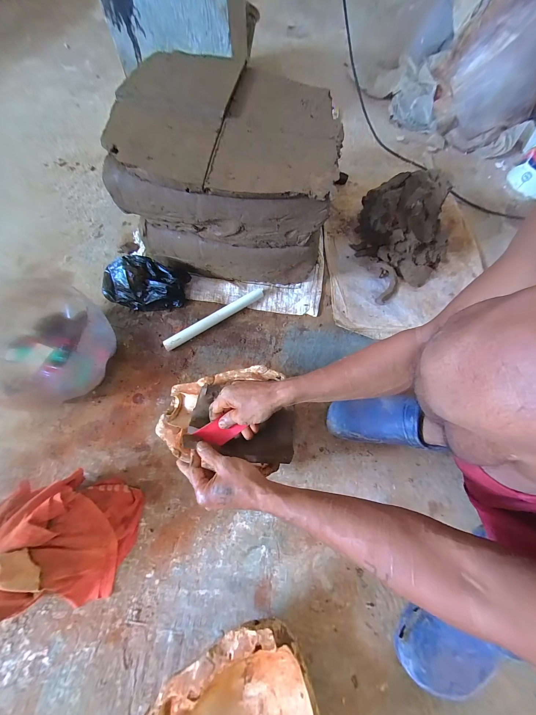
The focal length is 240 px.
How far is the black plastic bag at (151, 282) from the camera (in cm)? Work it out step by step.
Edges: (103, 276), (185, 295)
Actual size ~ 20.2 cm
Size in pixels = sqrt((185 - 103)**2 + (295 - 276)**2) = 84 px
Depth = focal length * actual size / size in pixels = 240 * 20.2 / 84 = 57.7 cm
